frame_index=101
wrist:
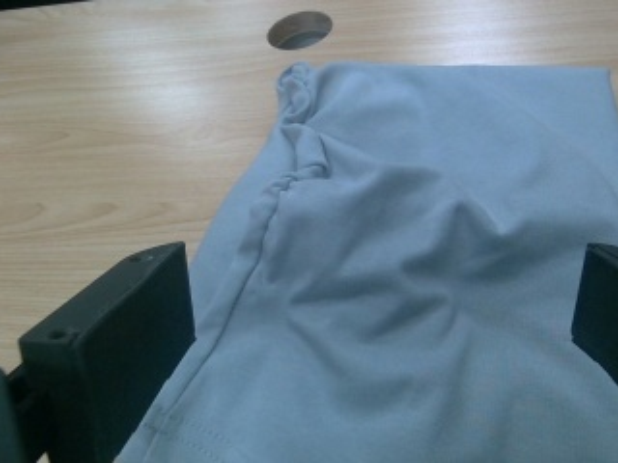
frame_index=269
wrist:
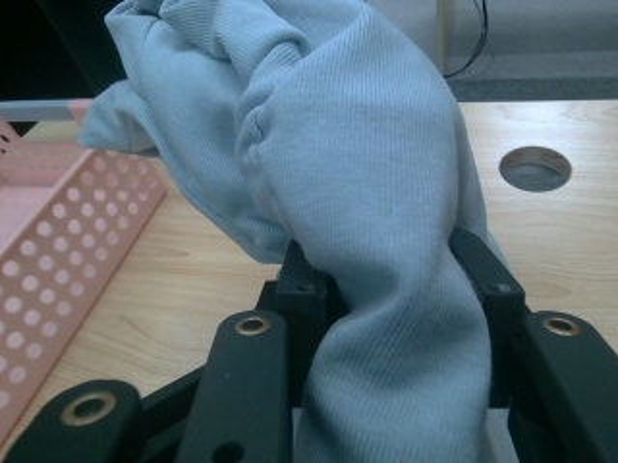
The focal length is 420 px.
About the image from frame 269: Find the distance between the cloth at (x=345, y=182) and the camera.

Depth: 7.3cm.

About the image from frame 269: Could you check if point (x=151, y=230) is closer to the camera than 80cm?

Yes

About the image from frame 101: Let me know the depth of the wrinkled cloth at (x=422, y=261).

Maybe 15.0cm.

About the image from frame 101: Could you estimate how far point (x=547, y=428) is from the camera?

Depth: 12.3cm.

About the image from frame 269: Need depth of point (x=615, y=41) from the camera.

139.3cm from the camera.

